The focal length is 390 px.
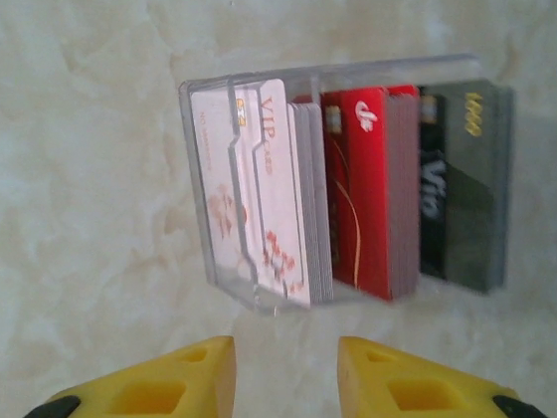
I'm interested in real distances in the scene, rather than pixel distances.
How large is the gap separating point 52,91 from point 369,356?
6.84 inches

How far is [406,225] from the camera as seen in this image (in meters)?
0.159

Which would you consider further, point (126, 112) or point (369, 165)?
point (126, 112)

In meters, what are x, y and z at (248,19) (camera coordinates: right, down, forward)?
(-0.015, -0.092, 0.190)

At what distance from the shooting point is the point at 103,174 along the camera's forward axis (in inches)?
7.40

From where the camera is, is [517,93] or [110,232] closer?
[110,232]

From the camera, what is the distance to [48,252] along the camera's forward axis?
0.189 metres

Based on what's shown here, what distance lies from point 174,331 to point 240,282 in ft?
0.182

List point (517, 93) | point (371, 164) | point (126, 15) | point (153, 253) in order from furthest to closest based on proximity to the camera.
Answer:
1. point (517, 93)
2. point (153, 253)
3. point (126, 15)
4. point (371, 164)

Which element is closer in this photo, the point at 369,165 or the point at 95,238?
the point at 369,165

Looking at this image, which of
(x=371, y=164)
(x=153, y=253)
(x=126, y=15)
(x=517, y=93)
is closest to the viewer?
(x=371, y=164)

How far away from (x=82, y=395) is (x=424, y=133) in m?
0.153

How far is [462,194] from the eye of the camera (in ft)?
0.527

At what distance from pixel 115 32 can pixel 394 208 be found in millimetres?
145

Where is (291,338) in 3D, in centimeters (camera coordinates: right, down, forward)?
(0.8, 7.8, 23.6)

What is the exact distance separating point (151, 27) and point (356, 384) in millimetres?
174

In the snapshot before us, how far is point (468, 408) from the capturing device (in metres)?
0.060

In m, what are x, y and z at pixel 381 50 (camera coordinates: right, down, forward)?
(0.056, -0.086, 0.211)

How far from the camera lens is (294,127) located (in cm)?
15.2

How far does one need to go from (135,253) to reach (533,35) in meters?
0.265

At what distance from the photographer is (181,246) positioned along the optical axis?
0.206 meters

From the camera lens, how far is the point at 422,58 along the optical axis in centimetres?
21.8

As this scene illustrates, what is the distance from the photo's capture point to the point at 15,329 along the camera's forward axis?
0.193 metres
